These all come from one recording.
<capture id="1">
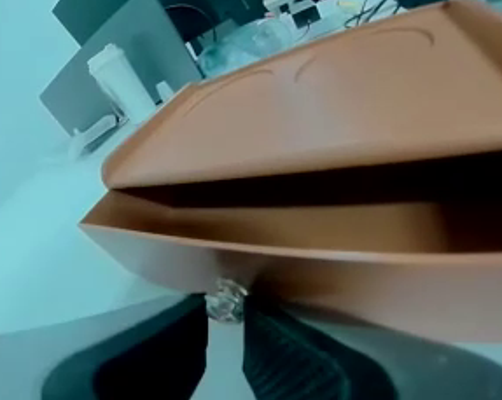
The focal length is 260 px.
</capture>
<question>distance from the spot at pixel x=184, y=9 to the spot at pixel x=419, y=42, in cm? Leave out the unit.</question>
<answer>68.8</answer>
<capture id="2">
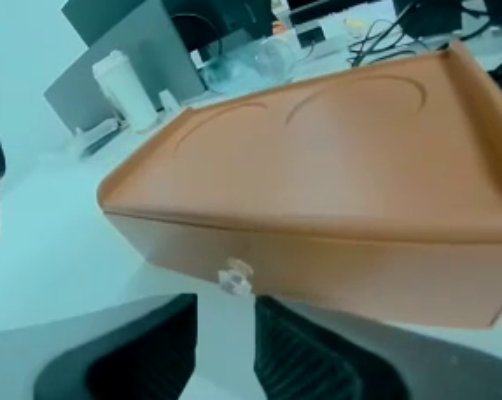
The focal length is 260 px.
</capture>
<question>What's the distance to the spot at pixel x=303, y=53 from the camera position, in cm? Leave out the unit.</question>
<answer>43.8</answer>
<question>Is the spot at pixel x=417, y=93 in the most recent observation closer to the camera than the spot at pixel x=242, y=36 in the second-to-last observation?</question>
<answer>Yes.</answer>
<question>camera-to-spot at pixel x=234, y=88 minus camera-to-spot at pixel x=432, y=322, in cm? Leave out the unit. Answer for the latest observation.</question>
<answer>39.9</answer>
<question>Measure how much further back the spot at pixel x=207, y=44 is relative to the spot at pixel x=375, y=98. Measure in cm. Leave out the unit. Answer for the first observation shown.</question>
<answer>56.1</answer>
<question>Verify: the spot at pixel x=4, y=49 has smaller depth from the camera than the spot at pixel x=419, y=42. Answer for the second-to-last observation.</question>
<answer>No.</answer>
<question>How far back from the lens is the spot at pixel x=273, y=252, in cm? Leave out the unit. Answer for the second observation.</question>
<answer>12.1</answer>
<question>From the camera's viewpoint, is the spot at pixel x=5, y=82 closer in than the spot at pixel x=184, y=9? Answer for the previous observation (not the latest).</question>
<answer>No.</answer>
